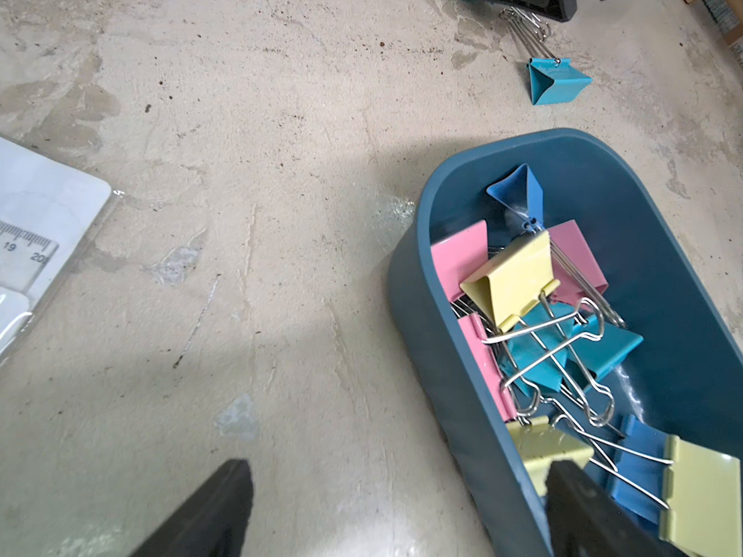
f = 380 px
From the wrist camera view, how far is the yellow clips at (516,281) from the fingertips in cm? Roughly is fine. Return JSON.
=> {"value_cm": 12}
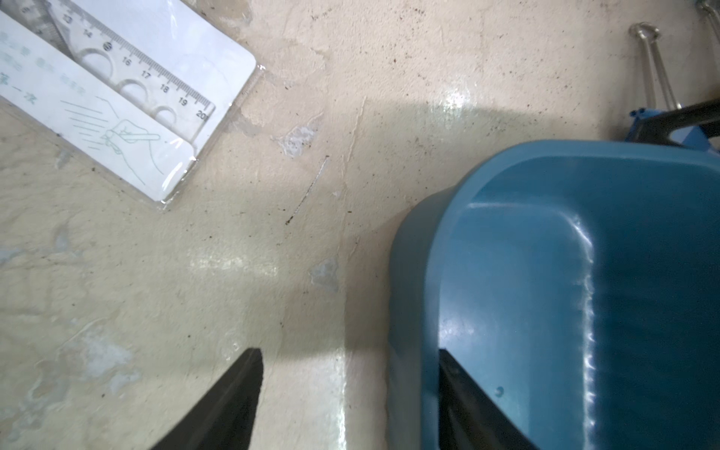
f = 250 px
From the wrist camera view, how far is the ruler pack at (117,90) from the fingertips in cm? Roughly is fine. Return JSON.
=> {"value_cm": 15}
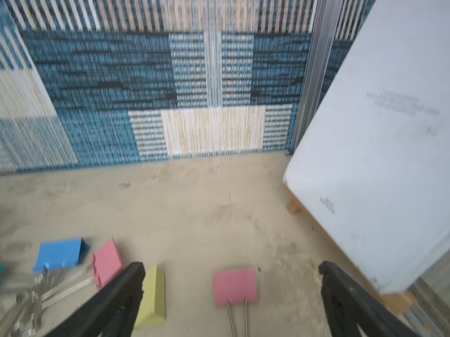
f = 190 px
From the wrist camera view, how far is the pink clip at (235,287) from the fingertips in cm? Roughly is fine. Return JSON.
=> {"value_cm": 16}
